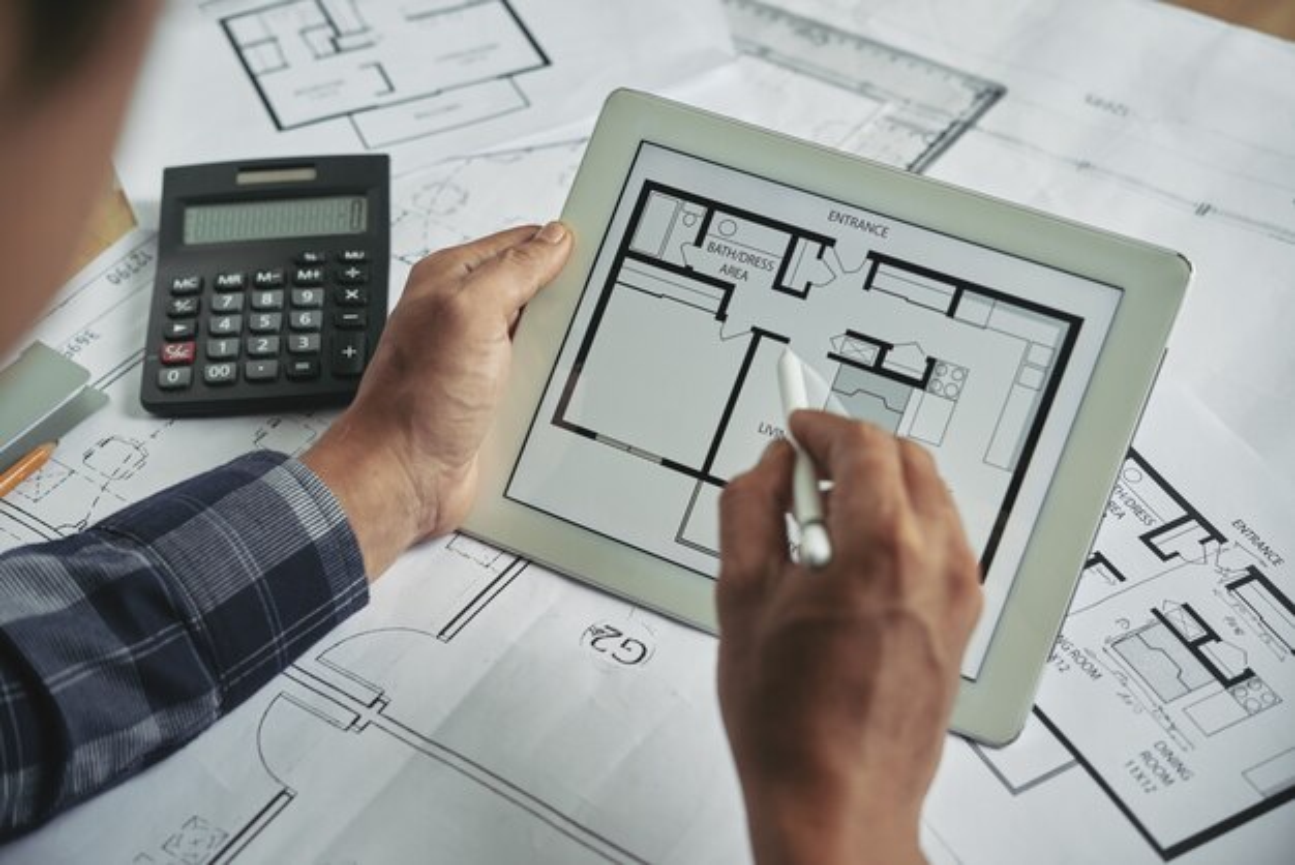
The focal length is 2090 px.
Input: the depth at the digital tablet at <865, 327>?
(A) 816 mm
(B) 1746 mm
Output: A
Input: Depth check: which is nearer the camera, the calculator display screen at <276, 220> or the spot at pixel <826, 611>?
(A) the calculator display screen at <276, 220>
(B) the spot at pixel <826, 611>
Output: B
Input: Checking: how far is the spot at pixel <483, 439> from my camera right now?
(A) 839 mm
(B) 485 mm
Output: A
